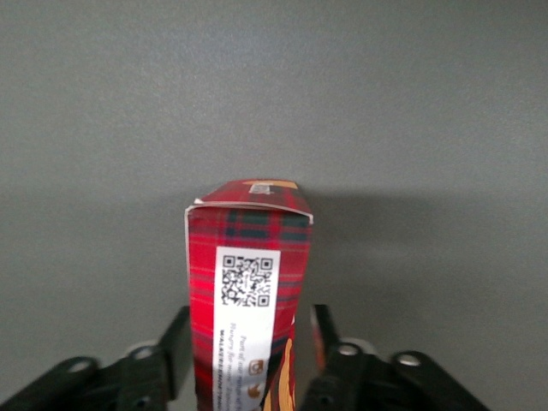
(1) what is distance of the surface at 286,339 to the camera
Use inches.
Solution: 4.6 in
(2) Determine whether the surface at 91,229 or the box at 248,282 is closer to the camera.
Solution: the box at 248,282
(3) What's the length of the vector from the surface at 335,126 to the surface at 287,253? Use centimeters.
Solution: 11.4 cm
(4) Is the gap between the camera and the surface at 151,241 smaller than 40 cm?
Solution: yes
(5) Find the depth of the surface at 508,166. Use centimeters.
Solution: 19.9 cm
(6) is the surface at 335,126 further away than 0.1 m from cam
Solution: yes
